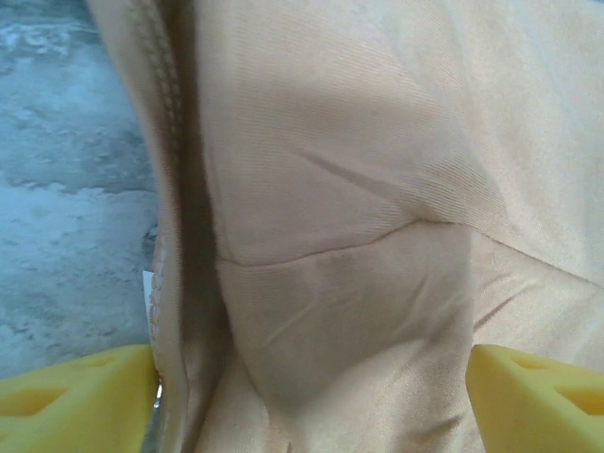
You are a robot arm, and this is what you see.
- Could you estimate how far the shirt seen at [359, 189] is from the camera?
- 10.4 cm.
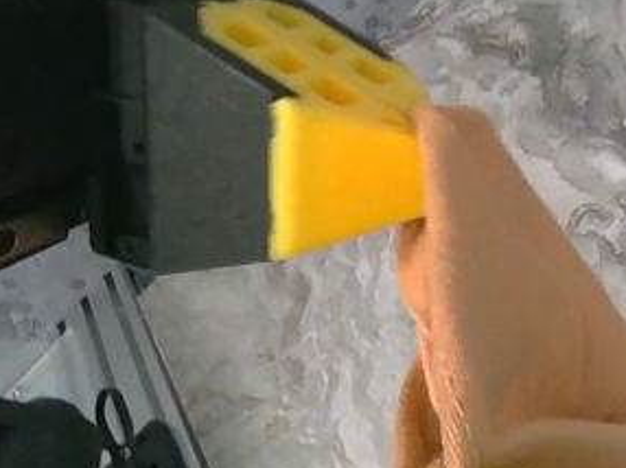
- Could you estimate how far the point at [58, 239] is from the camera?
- 20.8 cm.
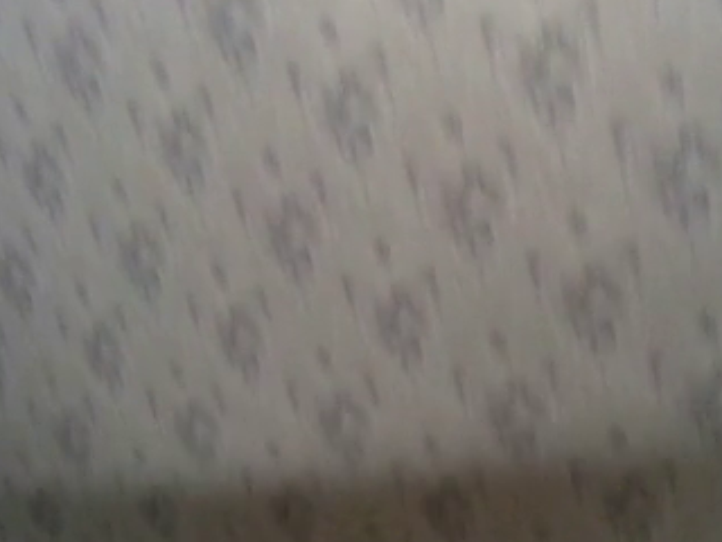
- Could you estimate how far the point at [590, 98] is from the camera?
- 44.9 cm.
